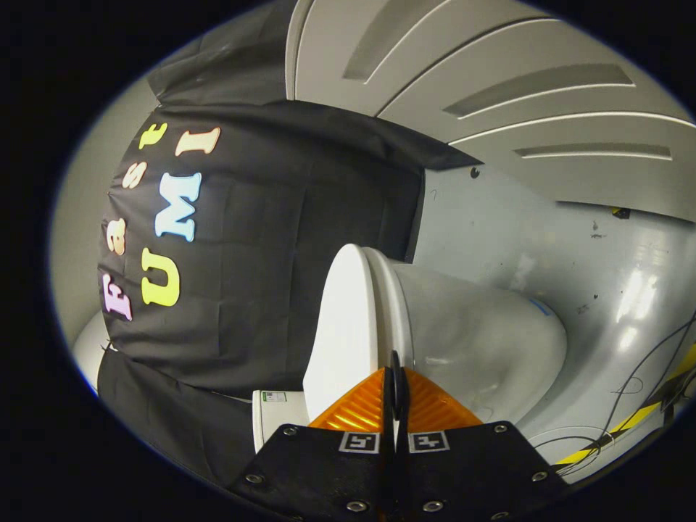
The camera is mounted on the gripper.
**Does the small label at [274, 396] lie beyond 320 millimetres of the camera?**
yep

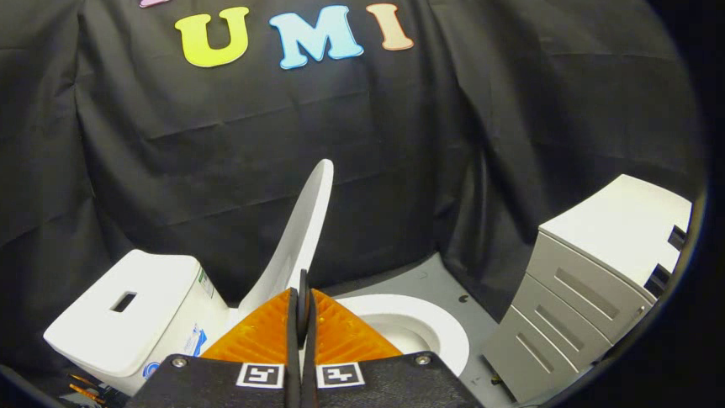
**Does the tank at [130, 316] lie beyond 140 millimetres of the camera?**
yep

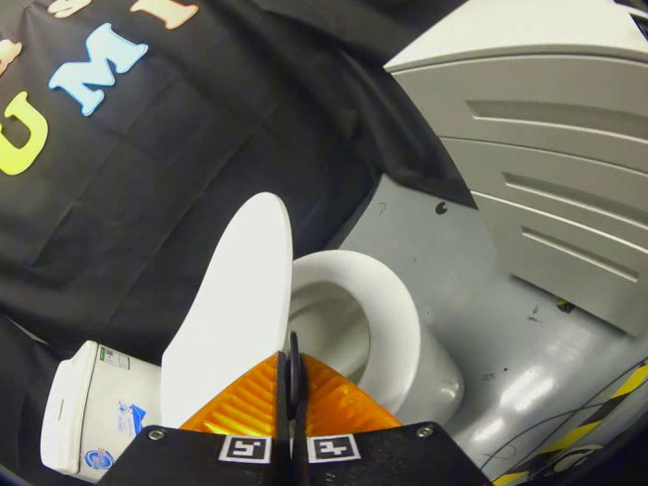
**Does the black cloth wall at [113, 191] lie beyond 2000 millimetres of the camera?**
nope

